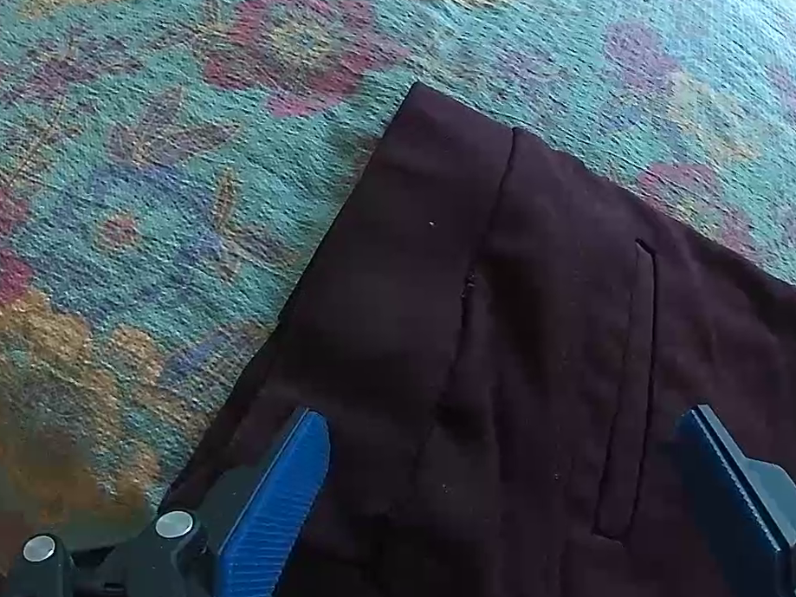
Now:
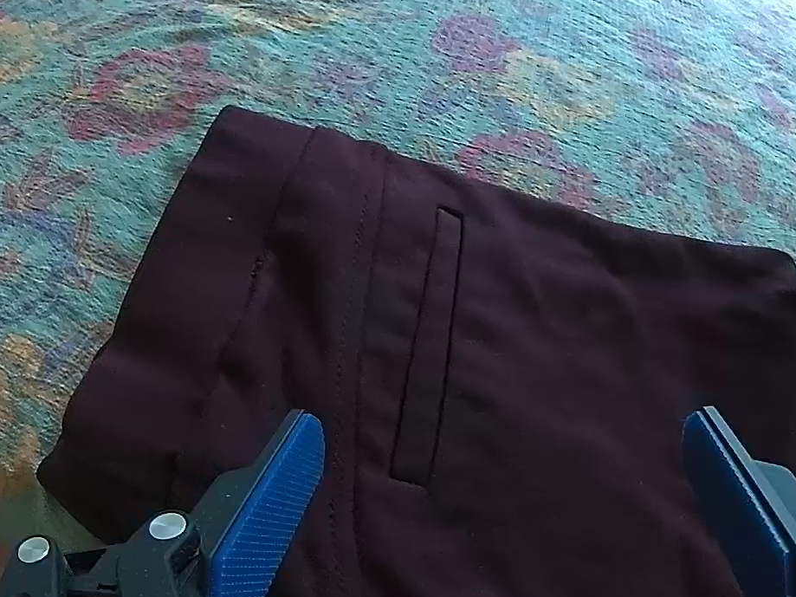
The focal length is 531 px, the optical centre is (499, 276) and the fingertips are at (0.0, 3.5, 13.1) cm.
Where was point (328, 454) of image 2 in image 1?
[541, 508]
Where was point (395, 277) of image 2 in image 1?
[605, 315]
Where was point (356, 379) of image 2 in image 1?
[572, 428]
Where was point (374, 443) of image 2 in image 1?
[583, 496]
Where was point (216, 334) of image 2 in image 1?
[429, 369]
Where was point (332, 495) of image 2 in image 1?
[543, 552]
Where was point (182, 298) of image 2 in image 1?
[374, 315]
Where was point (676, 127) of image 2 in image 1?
out of view
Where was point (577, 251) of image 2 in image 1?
[742, 301]
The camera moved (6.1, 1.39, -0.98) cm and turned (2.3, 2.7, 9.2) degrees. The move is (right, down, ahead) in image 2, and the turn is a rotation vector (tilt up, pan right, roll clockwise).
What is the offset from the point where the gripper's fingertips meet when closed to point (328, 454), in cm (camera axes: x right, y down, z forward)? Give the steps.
Same point in image 1: (541, 508)
Lens distortion: too large to triangulate
Depth by eye ≈ 13.4 cm
Right of the camera ≈ -4.6 cm
Down from the camera ≈ 4.8 cm
From the fingertips = (right, down, depth) - fingertips = (-4.6, 4.8, 13.4) - (0.0, 3.5, 13.1) = (-4.6, 1.3, 0.3) cm
Is that point where the fingertips would close? maybe
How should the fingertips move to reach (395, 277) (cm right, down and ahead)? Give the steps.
Same point in image 1: (605, 315)
Lens distortion: small
Corrected for the turn = (605, 315) rotated by (-2.3, -2.7, -9.2) degrees = (586, 321)
Disparity in x = 586 - 395 = 191 px
Pixels from centre = 586 - 499 = 87 px
Depth = (focal length * move right - pixels from centre * move ahead) / disparity = (531 * 6.1 - 87 * (-0.98)) / 191 = (3239.1 - (-85.26)) / 191 = 3324.36 / 191 = 17.4 cm
Right of the camera = (x - centre x) * depth / focal length = (395 - 499) * 17.4 / 531 = -3.4 cm
Down from the camera = (y - centre y) * depth / focal length = (277 - 276) * 17.4 / 531 = 0.0 cm
From the fingertips = (right, down, depth) - fingertips = (-3.4, 0.0, 17.4) - (0.0, 3.5, 13.1) = (-3.4, -3.5, 4.3) cm
Is that point where the fingertips would close? no
